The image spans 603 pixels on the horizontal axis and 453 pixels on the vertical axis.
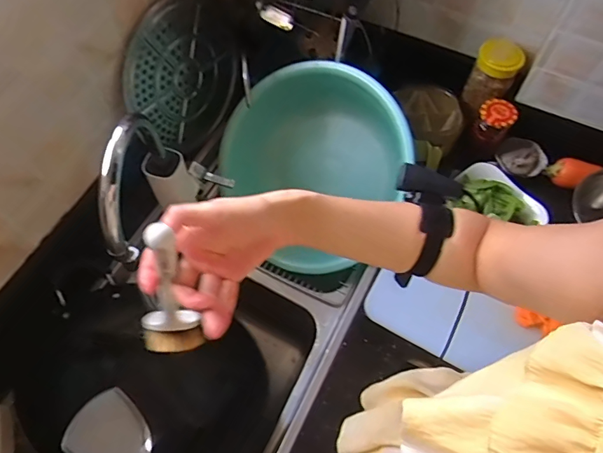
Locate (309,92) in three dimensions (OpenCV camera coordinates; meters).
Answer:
(0.015, -0.248, 0.836)

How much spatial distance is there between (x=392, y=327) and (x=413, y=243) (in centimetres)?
34.3

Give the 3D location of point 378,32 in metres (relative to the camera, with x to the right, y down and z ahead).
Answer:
(0.167, -0.421, 0.978)

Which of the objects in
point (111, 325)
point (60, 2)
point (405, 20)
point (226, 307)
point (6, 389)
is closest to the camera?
point (226, 307)

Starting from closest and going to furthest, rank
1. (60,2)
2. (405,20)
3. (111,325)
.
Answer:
(60,2) < (111,325) < (405,20)

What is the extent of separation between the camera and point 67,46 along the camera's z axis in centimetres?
62.0

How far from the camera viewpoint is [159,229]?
0.34 meters

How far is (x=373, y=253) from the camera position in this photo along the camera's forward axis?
0.45m

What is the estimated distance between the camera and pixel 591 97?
0.79 m

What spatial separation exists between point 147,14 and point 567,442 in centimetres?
76.3

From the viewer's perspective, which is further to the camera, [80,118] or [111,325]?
[111,325]

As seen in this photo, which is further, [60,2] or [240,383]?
[240,383]

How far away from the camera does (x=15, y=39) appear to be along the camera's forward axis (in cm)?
54.4

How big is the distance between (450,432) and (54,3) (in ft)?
2.15

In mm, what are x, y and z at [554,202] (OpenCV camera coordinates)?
(473, -46, 843)

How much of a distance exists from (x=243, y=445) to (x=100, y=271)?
384 millimetres

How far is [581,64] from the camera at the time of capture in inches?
30.01

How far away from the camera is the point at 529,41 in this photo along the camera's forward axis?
2.796 ft

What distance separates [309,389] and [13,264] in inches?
19.59

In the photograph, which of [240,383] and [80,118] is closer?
[80,118]

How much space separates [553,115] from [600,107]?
0.07 metres

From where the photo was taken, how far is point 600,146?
0.84m

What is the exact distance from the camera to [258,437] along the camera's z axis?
79.2cm
